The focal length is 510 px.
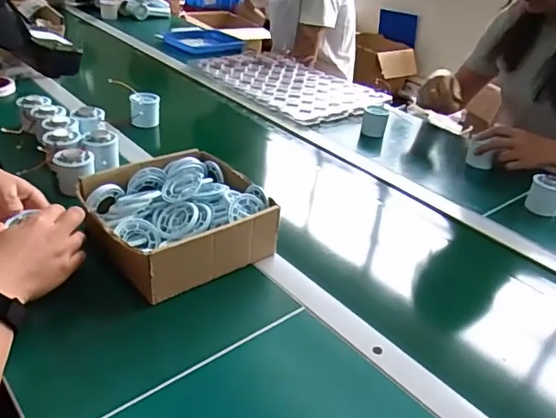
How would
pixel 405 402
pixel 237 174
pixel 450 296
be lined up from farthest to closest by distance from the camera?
pixel 450 296, pixel 237 174, pixel 405 402

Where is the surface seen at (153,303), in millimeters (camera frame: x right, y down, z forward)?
(-140, 106, 567)

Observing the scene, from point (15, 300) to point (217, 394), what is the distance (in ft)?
0.740

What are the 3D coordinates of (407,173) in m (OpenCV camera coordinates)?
(0.316, -0.088, 1.241)

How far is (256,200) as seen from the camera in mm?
657

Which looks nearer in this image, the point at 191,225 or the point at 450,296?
the point at 191,225

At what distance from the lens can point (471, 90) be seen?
1.230 m

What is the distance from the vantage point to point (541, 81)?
1.046 meters

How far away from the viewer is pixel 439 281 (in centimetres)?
127.0

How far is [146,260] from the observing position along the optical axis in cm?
54.0

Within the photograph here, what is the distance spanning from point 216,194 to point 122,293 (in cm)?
18.0

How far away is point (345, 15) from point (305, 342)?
4.673 ft

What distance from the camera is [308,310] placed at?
584mm

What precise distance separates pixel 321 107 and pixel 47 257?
78.5 centimetres

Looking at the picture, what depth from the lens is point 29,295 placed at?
0.505 m

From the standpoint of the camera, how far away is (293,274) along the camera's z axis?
0.642 m

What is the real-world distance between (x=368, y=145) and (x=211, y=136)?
1407 millimetres

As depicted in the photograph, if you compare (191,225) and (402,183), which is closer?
(191,225)

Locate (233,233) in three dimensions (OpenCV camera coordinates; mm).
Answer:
(-52, 29, 599)

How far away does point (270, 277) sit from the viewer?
63.2cm

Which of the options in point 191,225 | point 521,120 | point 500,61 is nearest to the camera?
point 191,225

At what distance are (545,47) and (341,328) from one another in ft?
2.760
